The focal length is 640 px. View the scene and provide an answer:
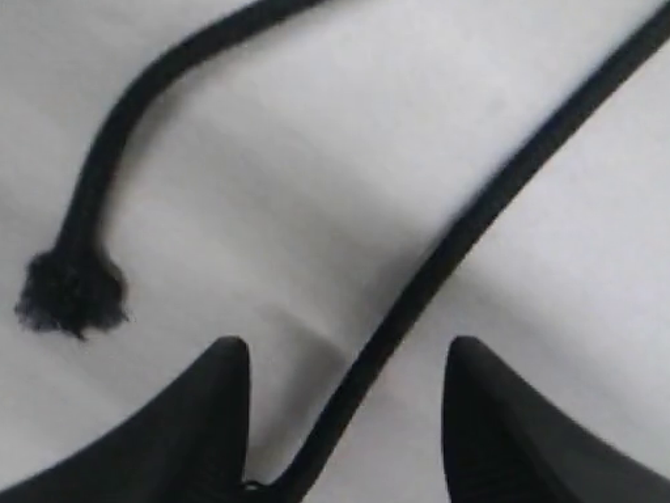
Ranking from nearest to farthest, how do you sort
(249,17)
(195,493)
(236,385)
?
(195,493) → (236,385) → (249,17)

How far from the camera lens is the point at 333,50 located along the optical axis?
15.0 cm

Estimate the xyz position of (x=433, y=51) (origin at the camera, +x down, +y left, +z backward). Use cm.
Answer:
(-4.6, -2.3, -14.9)

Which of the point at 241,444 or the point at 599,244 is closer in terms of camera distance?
the point at 241,444

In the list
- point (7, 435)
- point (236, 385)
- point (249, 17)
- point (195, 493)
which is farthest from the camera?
point (7, 435)

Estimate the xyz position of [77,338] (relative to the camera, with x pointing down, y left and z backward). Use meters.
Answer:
(0.022, 0.064, -0.161)

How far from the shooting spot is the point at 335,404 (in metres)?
0.16

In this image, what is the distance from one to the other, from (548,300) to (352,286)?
0.05m

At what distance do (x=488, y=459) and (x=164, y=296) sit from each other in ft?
0.31

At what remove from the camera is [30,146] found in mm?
153

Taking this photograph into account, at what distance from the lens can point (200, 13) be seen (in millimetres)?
145

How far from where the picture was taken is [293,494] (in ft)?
0.53

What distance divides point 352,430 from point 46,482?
105mm

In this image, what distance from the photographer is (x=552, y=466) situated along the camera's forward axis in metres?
0.07

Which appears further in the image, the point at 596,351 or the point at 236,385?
the point at 596,351

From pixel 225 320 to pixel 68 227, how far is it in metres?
0.04

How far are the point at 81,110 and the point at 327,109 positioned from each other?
0.06m

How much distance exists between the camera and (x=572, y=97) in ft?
0.49

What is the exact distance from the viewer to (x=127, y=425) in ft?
0.27

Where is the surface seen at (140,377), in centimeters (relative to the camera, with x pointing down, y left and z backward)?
(3.2, 4.9, -16.4)

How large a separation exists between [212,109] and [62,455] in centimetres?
9.7

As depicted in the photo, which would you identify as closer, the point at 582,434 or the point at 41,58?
the point at 582,434

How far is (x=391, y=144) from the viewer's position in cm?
15.3
